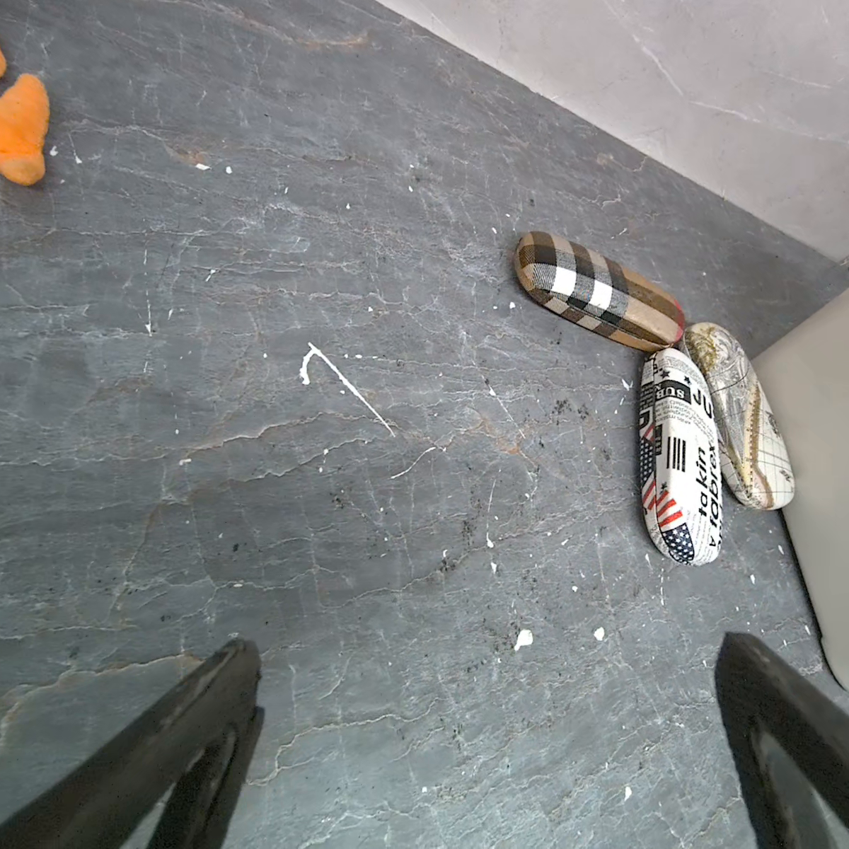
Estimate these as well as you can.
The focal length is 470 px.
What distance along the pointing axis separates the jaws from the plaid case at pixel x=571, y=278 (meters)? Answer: ~0.288 m
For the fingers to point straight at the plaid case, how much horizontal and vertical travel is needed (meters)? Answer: 0.059 m right, 0.009 m up
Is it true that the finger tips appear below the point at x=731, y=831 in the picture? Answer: no
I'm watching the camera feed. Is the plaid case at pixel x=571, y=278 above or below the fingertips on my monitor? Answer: above
